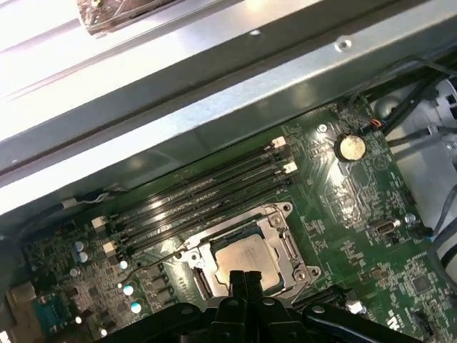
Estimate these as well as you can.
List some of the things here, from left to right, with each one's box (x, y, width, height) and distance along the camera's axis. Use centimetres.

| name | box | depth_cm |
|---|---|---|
| black cable | [12, 203, 52, 40] | 17.2 |
| green motherboard | [23, 103, 434, 239] | 22.5 |
| silver CPU processor | [176, 202, 145, 100] | 21.7 |
| black cable | [347, 56, 110, 55] | 21.1 |
| black cable | [363, 66, 67, 38] | 24.3 |
| black cable | [381, 73, 65, 62] | 23.5 |
| black cable | [388, 126, 69, 21] | 24.2 |
| black cable | [427, 217, 30, 73] | 21.6 |
| black cable | [433, 184, 24, 52] | 24.0 |
| black cable | [441, 244, 16, 26] | 22.9 |

